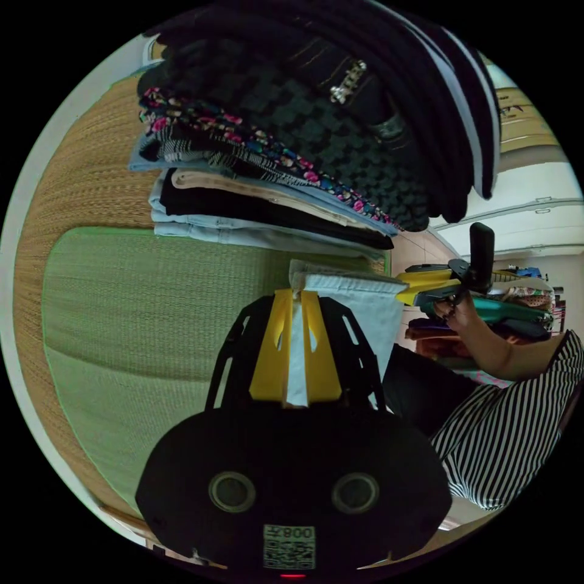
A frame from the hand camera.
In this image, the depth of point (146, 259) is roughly 8.5 inches.
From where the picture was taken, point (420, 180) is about 6.2 inches away.
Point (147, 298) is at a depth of 8.5 inches.
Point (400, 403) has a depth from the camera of 14.8 inches.
